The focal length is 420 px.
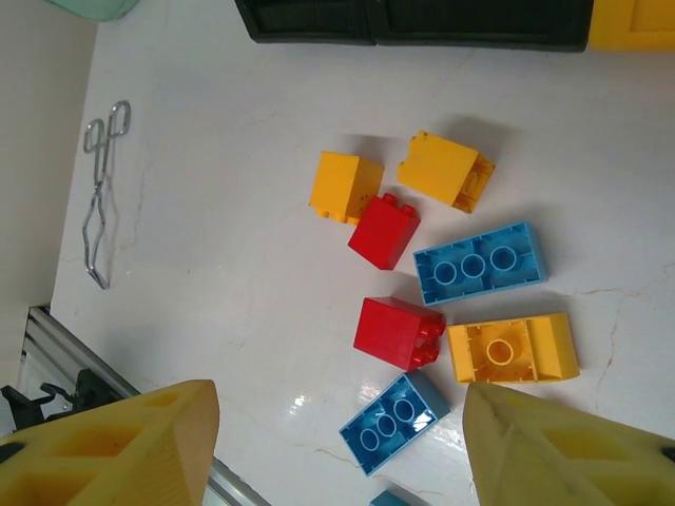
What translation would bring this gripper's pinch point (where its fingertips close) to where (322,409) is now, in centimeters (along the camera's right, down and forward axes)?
(-1.1, 8.0, 20.7)

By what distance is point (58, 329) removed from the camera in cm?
58.5

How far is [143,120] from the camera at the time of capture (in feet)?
1.572

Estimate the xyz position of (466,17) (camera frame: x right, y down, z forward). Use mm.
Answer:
(68, -123, 214)

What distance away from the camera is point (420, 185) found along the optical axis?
232 mm

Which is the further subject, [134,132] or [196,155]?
[134,132]

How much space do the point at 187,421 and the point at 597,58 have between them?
24.8 centimetres

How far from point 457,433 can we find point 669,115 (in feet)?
0.645

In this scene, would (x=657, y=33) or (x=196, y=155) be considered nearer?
(x=657, y=33)

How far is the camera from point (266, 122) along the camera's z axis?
1.165ft

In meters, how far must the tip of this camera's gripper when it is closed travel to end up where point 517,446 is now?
0.039

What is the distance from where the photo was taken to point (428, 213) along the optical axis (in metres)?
0.261

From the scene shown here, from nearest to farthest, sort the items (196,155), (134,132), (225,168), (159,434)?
(159,434), (225,168), (196,155), (134,132)

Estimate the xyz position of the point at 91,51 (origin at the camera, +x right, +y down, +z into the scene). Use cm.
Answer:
(-37.0, -30.6, 62.2)

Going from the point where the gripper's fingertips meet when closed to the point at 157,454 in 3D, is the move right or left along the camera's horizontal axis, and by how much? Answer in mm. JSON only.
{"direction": "left", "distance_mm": 30}

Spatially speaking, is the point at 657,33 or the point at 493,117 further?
the point at 493,117

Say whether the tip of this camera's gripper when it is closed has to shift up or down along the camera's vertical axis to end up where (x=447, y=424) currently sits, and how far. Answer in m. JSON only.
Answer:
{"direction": "down", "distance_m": 0.068}

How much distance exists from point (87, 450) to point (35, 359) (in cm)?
71.0

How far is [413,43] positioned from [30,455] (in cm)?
25.9

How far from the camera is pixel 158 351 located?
1.418 feet

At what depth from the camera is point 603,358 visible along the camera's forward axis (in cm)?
20.1

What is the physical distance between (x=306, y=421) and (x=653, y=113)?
0.927 feet

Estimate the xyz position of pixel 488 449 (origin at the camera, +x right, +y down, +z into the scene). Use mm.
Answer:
(30, 38, 80)

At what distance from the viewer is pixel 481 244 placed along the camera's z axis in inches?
8.95

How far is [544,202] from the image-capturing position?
0.221 metres

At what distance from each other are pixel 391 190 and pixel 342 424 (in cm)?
16.6

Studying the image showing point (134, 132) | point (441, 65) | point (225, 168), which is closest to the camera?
point (441, 65)
